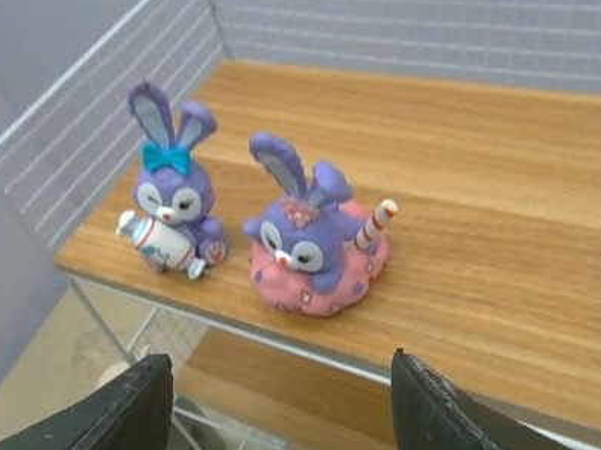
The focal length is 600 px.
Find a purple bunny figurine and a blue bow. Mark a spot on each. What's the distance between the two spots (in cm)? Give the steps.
Purple bunny figurine: at (304, 226), depth ~ 22.4 cm
Blue bow: at (158, 158), depth ~ 25.3 cm
Offset in the image plane ~ 6.9 cm
Depth offset = 25.3 - 22.4 = 2.9 cm
Distance = sqrt(offset in the image plane**2 + depth offset**2) = sqrt(6.9**2 + 2.9**2) = 7.5 cm
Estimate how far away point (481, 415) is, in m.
0.101
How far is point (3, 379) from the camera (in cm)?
84.2
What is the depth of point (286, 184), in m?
0.213
